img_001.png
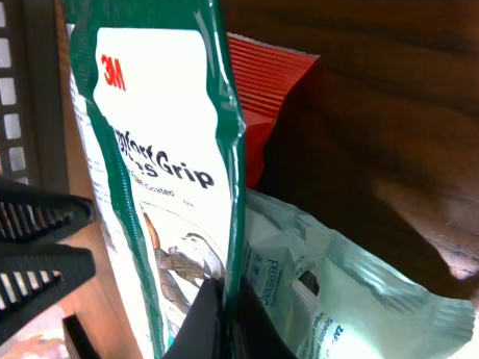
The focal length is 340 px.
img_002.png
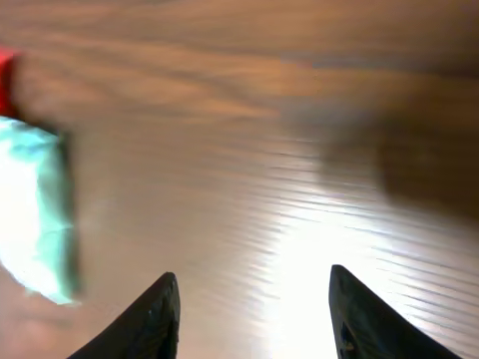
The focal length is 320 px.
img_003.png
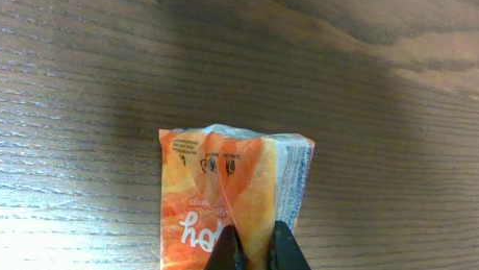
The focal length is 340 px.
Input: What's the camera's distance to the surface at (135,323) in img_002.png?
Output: 6.2 cm
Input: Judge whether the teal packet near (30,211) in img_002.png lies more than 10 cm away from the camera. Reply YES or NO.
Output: YES
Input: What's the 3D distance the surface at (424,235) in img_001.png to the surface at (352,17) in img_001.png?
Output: 6.8 cm
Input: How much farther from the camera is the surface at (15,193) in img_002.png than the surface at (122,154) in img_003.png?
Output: 7.6 cm
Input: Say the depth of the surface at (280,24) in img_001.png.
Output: 12.4 cm
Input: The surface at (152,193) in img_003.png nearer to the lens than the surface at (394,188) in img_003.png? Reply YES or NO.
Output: YES
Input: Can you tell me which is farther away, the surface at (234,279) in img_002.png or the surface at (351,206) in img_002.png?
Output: the surface at (234,279) in img_002.png
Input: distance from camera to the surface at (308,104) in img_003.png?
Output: 17.5 cm
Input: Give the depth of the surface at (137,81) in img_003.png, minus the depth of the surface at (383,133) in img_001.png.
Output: 3.8 cm
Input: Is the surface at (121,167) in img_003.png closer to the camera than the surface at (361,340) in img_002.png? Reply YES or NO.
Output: NO
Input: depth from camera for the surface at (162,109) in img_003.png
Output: 14.6 cm
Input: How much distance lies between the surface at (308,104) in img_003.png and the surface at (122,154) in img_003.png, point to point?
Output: 9.4 cm
